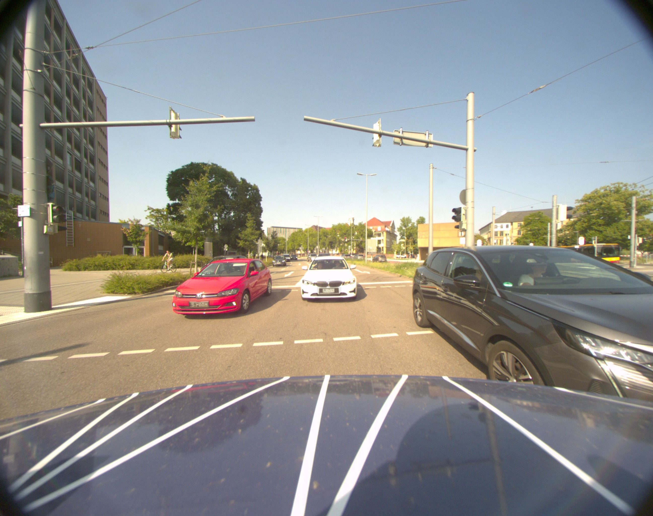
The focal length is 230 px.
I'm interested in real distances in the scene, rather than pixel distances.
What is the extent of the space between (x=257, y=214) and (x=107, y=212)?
38.4 meters

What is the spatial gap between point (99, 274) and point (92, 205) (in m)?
41.6

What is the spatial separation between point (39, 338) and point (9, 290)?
9.37m

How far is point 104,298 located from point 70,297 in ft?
4.04

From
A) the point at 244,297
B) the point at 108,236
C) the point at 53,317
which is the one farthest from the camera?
the point at 108,236

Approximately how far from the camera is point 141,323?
588 cm

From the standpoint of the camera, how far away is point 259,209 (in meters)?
45.1

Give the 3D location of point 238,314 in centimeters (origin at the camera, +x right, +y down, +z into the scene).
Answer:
(-224, 135, 573)

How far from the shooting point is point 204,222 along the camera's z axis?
14296mm

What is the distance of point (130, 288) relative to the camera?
31.5 feet

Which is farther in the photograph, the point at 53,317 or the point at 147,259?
the point at 147,259

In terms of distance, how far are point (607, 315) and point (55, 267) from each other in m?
37.5

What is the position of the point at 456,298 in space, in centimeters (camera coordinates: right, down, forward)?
(156, 46, 278)

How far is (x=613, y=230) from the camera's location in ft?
197

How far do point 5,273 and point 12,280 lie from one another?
1308 mm

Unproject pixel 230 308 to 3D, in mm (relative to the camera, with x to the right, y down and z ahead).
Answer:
(-2357, 1163, 5531)

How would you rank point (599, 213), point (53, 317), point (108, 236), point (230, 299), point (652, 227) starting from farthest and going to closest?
point (599, 213), point (652, 227), point (108, 236), point (53, 317), point (230, 299)

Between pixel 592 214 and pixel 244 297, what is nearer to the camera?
pixel 244 297

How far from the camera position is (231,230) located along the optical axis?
1749 inches

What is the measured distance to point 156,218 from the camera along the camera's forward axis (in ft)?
219

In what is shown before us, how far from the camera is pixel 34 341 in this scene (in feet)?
15.9

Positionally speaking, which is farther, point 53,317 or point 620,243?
point 620,243

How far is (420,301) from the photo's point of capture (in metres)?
4.35
